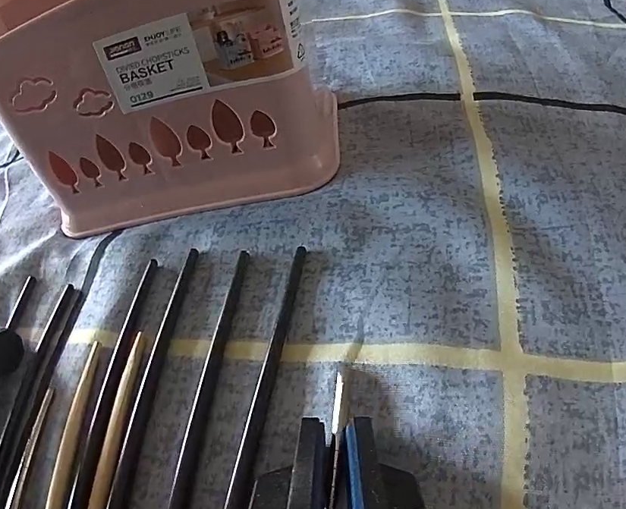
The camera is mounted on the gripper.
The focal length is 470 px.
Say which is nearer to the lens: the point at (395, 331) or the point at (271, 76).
The point at (395, 331) is closer to the camera.
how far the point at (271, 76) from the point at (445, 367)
Estimated: 0.120 meters.
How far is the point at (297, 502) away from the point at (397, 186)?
Just about 0.135 meters.
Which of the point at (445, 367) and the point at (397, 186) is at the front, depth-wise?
That would be the point at (445, 367).
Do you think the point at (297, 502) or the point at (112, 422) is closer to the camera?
That's the point at (297, 502).
